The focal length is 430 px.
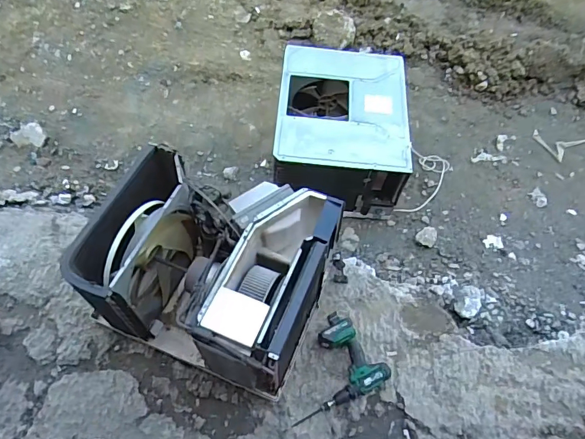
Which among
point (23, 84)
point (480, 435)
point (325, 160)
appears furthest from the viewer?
point (23, 84)

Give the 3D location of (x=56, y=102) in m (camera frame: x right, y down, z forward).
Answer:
(-1.193, -0.590, 2.186)

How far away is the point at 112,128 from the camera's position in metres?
2.13

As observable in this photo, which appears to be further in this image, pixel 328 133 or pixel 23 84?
pixel 23 84

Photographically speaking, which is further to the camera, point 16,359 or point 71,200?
point 71,200

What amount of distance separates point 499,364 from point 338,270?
59.0 cm

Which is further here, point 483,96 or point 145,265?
point 483,96

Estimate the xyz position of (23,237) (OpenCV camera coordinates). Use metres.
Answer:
(-0.977, 0.065, 1.566)

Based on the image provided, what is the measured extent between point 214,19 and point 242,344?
209.7cm

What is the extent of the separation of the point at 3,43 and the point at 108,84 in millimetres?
643

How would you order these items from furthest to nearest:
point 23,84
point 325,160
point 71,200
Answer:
point 23,84 > point 71,200 > point 325,160

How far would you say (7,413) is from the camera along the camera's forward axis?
1266mm

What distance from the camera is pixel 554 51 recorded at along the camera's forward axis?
7.674 feet

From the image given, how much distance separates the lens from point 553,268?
1.77 metres

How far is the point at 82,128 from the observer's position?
211.3 cm

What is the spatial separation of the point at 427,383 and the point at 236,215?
2.576ft

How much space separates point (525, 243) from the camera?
1.85m

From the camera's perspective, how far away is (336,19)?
2447 mm

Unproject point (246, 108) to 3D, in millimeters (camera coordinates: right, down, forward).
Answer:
(-231, -560, 2184)

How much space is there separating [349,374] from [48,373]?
0.93 meters

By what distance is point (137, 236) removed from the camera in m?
1.20

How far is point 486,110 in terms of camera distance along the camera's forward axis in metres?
2.30

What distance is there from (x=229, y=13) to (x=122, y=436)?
225.1 centimetres
